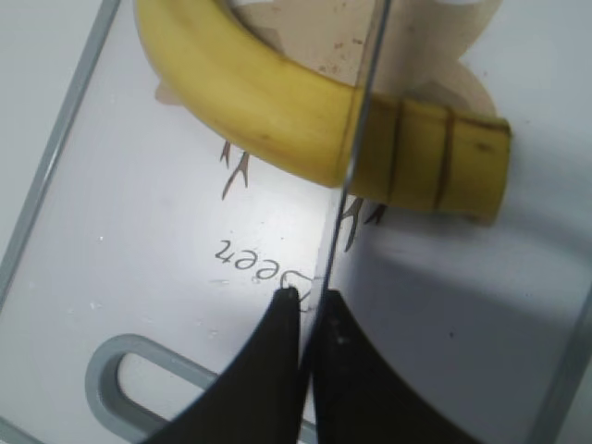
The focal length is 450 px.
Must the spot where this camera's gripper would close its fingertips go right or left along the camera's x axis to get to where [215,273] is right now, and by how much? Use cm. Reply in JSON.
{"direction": "left", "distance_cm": 3.5}

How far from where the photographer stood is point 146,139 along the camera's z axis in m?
0.187

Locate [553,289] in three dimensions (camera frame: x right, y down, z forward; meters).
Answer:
(0.087, 0.028, 0.157)

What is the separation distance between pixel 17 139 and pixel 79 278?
70 millimetres

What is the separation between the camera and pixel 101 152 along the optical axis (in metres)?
0.191

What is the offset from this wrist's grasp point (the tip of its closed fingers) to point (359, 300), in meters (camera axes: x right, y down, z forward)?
(0.020, 0.002, 0.048)

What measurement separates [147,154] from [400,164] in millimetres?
105

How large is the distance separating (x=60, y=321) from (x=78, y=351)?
0.048ft

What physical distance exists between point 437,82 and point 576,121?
0.048 meters

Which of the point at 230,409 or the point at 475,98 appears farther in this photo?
the point at 475,98

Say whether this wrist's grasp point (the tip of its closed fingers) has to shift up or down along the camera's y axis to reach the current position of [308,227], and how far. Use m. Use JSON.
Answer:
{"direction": "up", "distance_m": 0.025}

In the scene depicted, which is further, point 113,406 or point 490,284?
point 113,406

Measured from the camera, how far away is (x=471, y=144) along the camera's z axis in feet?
0.446

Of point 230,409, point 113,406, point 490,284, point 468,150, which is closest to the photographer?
point 230,409

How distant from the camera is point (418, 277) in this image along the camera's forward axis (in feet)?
0.540

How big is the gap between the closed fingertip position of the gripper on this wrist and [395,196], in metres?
0.052

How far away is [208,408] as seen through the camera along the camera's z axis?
0.228 ft

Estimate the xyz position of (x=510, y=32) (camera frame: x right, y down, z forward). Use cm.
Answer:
(7.5, -6.1, 16.2)

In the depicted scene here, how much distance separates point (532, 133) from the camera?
0.522 feet

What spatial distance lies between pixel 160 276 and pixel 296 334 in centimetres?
10.5

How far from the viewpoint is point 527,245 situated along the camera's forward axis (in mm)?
158

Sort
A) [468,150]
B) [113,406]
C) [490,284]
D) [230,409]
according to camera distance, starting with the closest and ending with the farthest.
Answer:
[230,409] → [468,150] → [490,284] → [113,406]

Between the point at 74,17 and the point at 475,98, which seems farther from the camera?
the point at 74,17

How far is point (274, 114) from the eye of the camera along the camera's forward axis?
14.3cm

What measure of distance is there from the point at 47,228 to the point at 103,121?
0.051 m

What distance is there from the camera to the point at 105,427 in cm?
18.7

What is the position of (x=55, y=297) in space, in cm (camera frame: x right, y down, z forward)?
(-10.3, 3.8, 19.4)
